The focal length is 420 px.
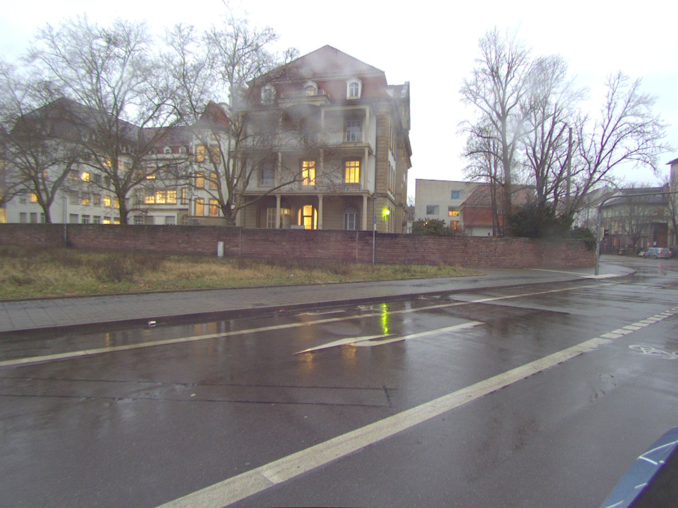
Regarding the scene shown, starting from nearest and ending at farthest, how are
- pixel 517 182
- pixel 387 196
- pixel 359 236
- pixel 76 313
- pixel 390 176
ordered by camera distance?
pixel 76 313
pixel 359 236
pixel 517 182
pixel 387 196
pixel 390 176

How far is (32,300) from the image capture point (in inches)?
347

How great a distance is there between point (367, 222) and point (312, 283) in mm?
26374

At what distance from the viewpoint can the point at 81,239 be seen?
37462 millimetres

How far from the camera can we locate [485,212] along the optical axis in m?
68.9

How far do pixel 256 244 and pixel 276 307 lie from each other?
2269 centimetres

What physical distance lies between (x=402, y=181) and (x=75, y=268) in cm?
4735

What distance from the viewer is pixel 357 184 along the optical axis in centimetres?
4291

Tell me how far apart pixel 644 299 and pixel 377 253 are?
17.9m

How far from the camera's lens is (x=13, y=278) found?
33.8 feet

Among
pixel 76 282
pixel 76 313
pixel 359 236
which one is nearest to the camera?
pixel 76 313

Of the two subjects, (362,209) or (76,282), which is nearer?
(76,282)

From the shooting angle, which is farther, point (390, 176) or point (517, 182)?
point (390, 176)

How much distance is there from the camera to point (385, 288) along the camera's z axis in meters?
14.5

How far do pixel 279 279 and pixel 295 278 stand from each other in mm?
879

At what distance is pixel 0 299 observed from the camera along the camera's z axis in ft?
28.4

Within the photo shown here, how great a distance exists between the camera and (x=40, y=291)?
9.70m

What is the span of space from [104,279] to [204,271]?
369 cm

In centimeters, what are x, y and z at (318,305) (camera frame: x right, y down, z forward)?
(-53, 130, 1108)

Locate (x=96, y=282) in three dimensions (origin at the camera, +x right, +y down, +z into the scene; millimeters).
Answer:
(-6677, 755, 11228)

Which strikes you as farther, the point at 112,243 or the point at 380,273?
the point at 112,243

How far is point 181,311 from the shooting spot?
8783mm

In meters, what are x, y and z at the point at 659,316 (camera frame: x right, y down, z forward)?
(7.79, 1.45, 10.73)
